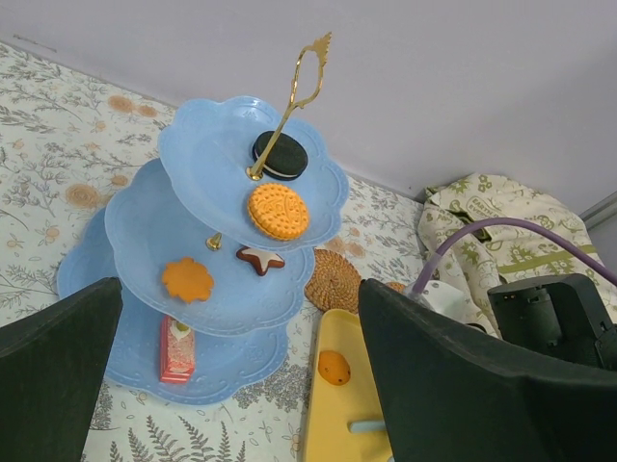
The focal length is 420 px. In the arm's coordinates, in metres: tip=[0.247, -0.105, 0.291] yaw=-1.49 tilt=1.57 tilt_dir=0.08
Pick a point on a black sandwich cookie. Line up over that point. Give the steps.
Black sandwich cookie: at (285, 164)
Spot straight below the gripper: (121, 457)
Error right in the picture ≈ 0.064 m
Error up in the picture ≈ 0.176 m
Picture right, in the arm's axes = (cos(yaw), sin(yaw)) = (cos(-1.49), sin(-1.49)) = (0.081, -0.997)
Picture up, in the arm's axes = (-sin(yaw), cos(yaw)) = (0.997, 0.081)
Move = error right × picture right + error up × picture up = 0.064 × (0.081, -0.997) + 0.176 × (0.997, 0.081) = (0.181, -0.050) m
New position = tip + move = (0.247, -0.105) + (0.181, -0.050) = (0.428, -0.155) m
Distance to move = √(0.181² + (-0.050)²) = 0.188 m
Lined up before moving (within 0.02 m)? 0.188 ≥ 0.02, so no
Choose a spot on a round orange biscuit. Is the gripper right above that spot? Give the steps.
Round orange biscuit: at (277, 209)
Spot straight below the gripper: (121, 457)
Error right in the picture ≈ 0.055 m
Error up in the picture ≈ 0.126 m
Picture right, in the arm's axes = (cos(yaw), sin(yaw)) = (cos(-1.49), sin(-1.49)) = (0.081, -0.997)
Picture up, in the arm's axes = (-sin(yaw), cos(yaw)) = (0.997, 0.081)
Move = error right × picture right + error up × picture up = 0.055 × (0.081, -0.997) + 0.126 × (0.997, 0.081) = (0.130, -0.045) m
New position = tip + move = (0.247, -0.105) + (0.130, -0.045) = (0.377, -0.150) m
Distance to move = √(0.130² + (-0.045)²) = 0.138 m
Lined up (within 0.02 m)? 0.138 ≥ 0.02, so no
